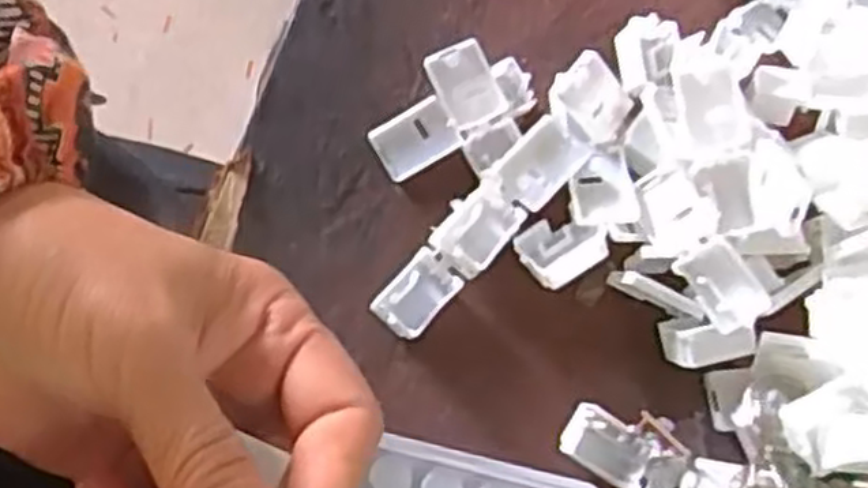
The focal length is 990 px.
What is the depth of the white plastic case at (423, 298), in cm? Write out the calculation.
Opposite edges: (447, 262), (388, 327)
Physical size ≈ 2.8 cm
Size in the image = √((447 − 388)² + (327 − 262)²) = 88 px
Depth = focal length × physical size ÷ size in the image = 990 × 2.8 ÷ 88 = 31.5 cm
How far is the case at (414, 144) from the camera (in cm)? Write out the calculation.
Opposite edges: (379, 159), (448, 118)
Physical size ≈ 2.7 cm
Size in the image = √((448 − 379)² + (159 − 118)²) = 80 px
Depth = focal length × physical size ÷ size in the image = 990 × 2.7 ÷ 80 = 33.4 cm
